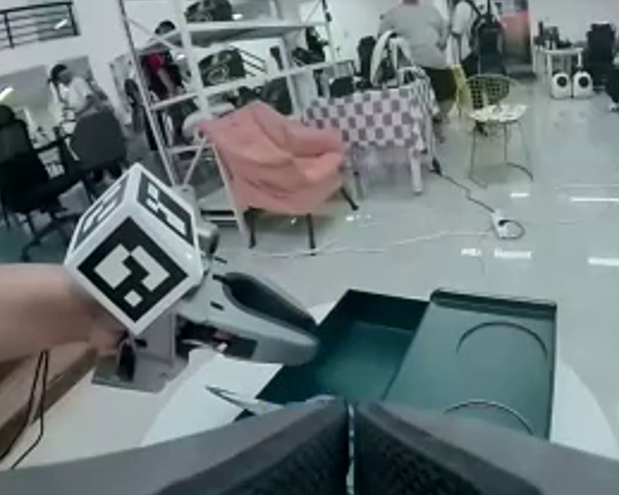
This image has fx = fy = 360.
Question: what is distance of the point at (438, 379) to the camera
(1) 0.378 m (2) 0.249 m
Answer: 1

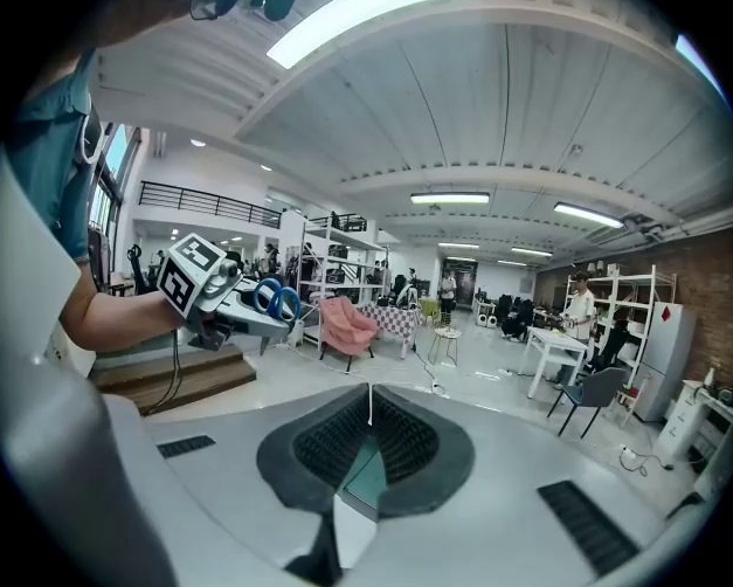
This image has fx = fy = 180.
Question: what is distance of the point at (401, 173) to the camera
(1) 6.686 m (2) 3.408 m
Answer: 2

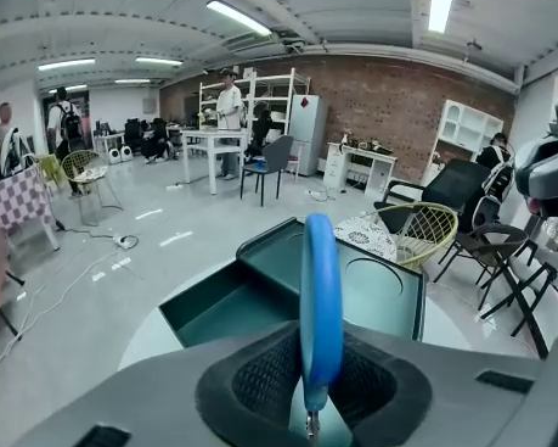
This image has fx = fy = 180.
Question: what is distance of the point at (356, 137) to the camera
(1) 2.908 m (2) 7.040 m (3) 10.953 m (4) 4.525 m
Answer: 4

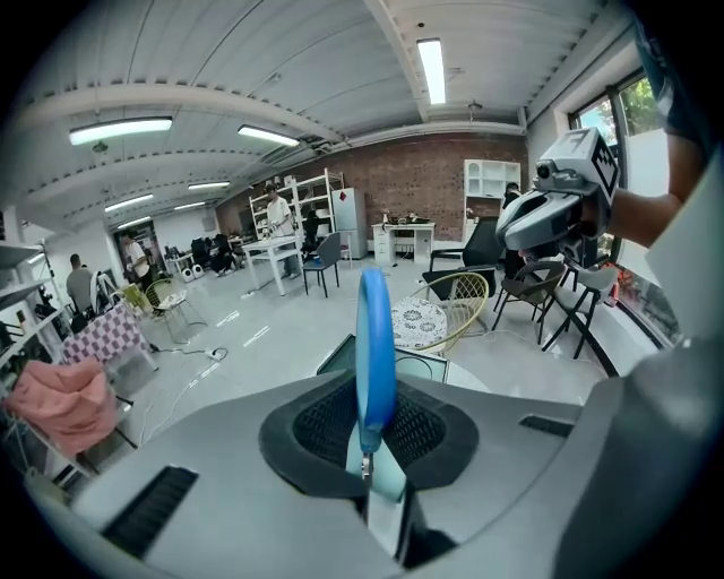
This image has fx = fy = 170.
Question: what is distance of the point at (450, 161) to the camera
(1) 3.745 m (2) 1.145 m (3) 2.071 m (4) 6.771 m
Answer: 1

